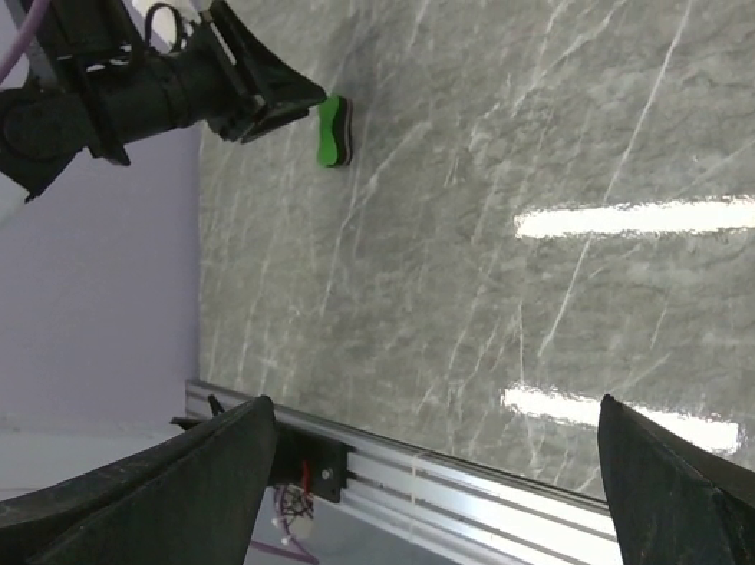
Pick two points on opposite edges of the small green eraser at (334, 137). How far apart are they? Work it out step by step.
Real size: about 7.7 cm
Edge pixels: (334, 95), (334, 167)
Size in the image = 167 - 95 = 72 px
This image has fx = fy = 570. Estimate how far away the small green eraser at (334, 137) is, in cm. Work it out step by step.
Depth = focal length * real size / size in the image = 570 * 7.7 / 72 = 61.0 cm
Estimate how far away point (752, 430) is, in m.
0.361
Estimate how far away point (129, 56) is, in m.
0.426
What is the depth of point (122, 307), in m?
0.801
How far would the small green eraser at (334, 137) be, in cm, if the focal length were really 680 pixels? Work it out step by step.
Depth = focal length * real size / size in the image = 680 * 7.7 / 72 = 72.7 cm
